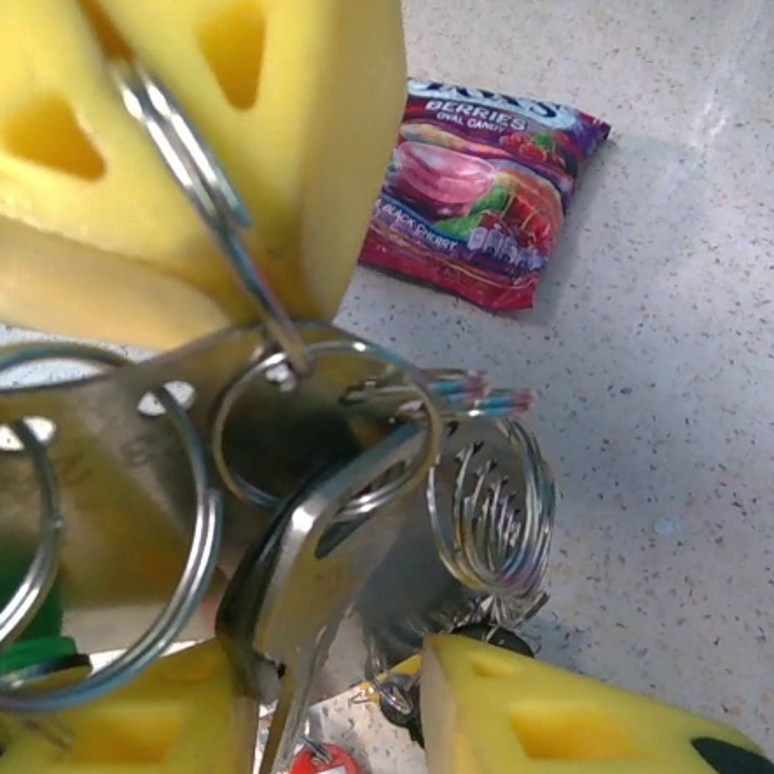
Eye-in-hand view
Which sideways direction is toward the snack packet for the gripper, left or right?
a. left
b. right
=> b
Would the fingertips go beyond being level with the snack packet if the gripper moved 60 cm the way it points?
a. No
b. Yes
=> b
